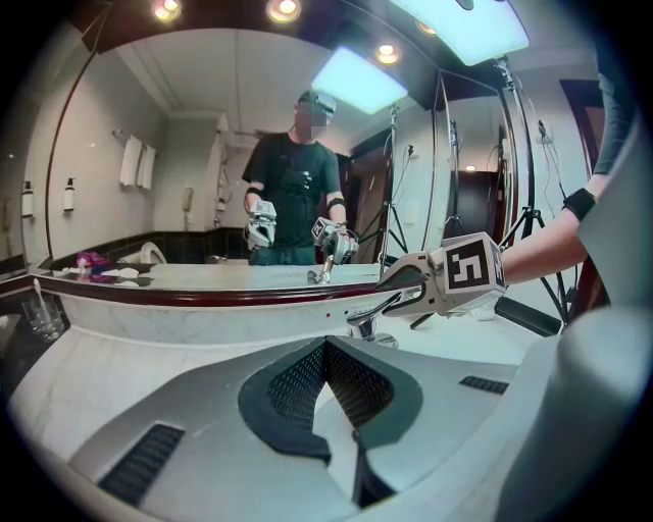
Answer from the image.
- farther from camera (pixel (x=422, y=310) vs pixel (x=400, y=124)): pixel (x=400, y=124)
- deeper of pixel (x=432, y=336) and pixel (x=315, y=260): pixel (x=315, y=260)
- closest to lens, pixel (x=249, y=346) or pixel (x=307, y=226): pixel (x=249, y=346)
